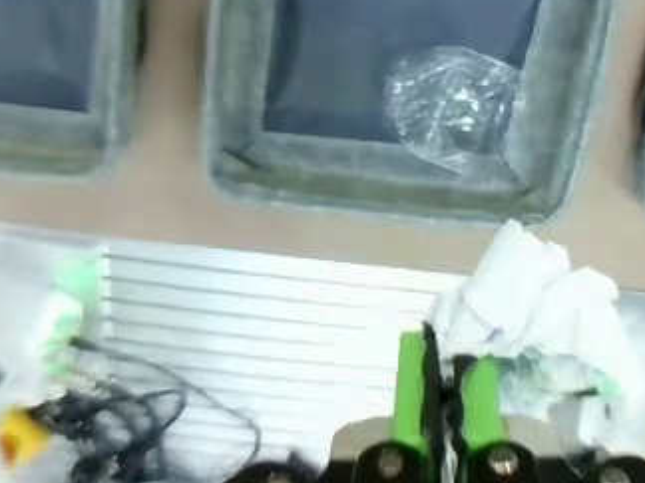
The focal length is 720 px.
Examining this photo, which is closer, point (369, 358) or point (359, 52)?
point (359, 52)

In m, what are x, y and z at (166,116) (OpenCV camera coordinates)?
(-0.133, -0.104, 0.595)

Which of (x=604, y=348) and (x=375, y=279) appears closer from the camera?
(x=604, y=348)

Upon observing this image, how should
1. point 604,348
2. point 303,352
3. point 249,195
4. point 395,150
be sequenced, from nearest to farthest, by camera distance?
point 604,348 < point 249,195 < point 395,150 < point 303,352

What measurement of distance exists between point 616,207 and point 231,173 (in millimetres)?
350

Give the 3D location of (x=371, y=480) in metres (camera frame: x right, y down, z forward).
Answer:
(0.007, 0.036, 0.106)

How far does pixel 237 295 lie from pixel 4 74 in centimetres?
38.8

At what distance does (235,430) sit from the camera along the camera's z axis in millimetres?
953

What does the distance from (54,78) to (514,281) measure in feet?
1.730

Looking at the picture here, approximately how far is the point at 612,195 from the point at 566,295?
0.534m

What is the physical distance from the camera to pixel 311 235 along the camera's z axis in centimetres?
64.8

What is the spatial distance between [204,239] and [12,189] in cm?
18.6

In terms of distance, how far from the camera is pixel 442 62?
0.536 meters

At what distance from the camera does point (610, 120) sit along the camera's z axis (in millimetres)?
590

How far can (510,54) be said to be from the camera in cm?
56.0

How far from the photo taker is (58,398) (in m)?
0.889

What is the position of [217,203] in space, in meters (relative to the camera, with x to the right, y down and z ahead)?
(-0.093, -0.033, 0.635)

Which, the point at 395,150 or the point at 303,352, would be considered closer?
the point at 395,150

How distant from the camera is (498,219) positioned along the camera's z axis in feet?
1.832

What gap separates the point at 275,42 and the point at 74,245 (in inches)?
15.44

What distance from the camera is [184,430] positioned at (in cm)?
95.7

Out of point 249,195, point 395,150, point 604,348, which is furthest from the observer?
point 395,150

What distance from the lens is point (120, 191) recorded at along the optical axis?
24.77 inches
